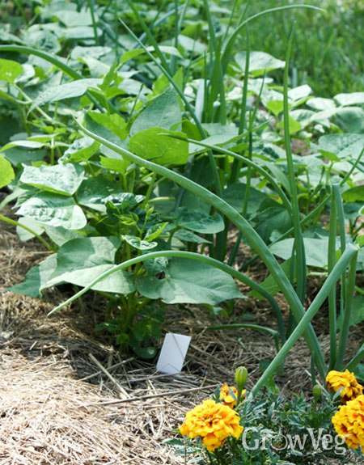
(1) is the white plastic marker nearer to camera compared to the marigold flower located at (212, 424)
Yes or no?
Solution: No.
(2) What depth does the camera see the broad green bean leaf located at (190, 284) at (cm)? Just the number.
Solution: 90.3
(3) Which is nearer to us in this shot, the marigold bud located at (240, 382) or pixel (78, 391)?
Solution: marigold bud located at (240, 382)
